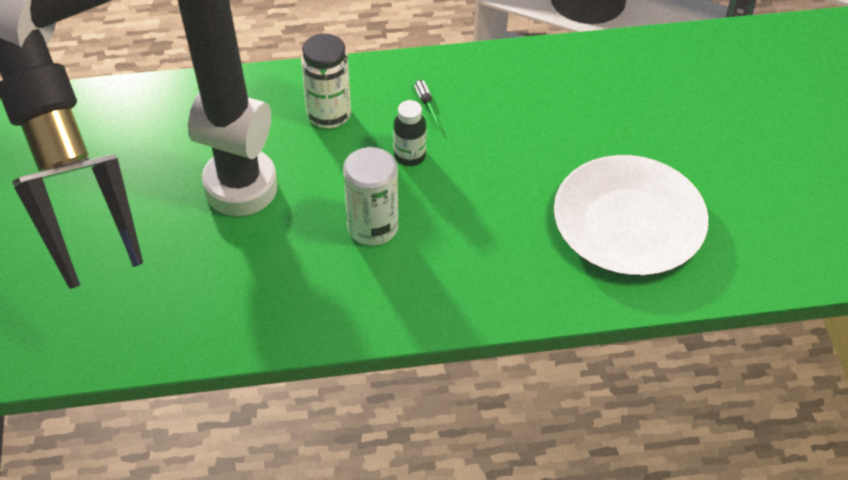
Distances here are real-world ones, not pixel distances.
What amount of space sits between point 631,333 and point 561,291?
0.101 m

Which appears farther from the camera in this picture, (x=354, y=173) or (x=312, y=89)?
(x=312, y=89)

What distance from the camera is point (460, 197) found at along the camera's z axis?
1630mm

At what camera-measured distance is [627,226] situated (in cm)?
159.7

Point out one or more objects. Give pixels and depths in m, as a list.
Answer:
- bottle (409, 134): 1.613 m
- plate (631, 214): 1.609 m

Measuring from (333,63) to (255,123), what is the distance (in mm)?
160

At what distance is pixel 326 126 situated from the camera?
169.5cm

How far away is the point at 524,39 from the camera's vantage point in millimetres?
1817

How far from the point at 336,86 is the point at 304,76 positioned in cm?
4.5

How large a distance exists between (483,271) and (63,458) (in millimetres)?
1100

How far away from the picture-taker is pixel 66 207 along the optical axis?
5.299 feet

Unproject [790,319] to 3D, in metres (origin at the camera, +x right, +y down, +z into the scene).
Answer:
(0.459, 0.100, 1.540)

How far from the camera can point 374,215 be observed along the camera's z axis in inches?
60.11

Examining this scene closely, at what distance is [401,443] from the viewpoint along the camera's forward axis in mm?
2304

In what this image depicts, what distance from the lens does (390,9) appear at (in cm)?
304.1

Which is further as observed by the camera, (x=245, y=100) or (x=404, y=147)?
(x=404, y=147)

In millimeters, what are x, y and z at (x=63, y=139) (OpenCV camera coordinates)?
(-382, -106, 1302)

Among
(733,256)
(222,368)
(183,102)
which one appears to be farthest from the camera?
(183,102)
